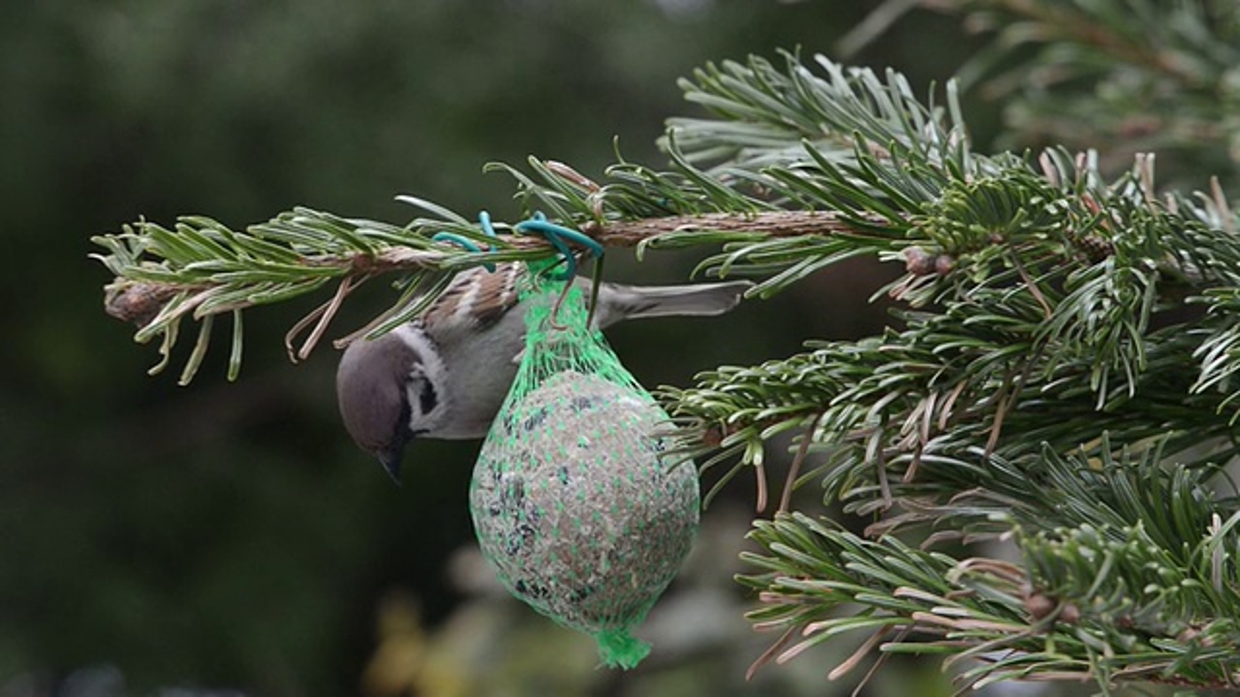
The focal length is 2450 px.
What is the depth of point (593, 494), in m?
0.645
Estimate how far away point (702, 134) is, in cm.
65.0
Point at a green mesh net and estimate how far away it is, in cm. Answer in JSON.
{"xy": [582, 483], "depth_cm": 64.6}
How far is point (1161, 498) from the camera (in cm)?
52.2
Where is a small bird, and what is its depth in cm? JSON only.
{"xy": [475, 357], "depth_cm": 79.1}
